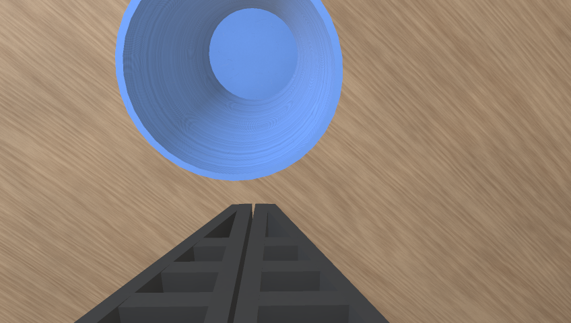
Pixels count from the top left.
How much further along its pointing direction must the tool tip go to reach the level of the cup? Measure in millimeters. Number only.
174
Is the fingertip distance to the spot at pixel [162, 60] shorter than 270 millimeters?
yes
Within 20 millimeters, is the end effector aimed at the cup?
no
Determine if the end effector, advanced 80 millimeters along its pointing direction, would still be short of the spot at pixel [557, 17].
yes
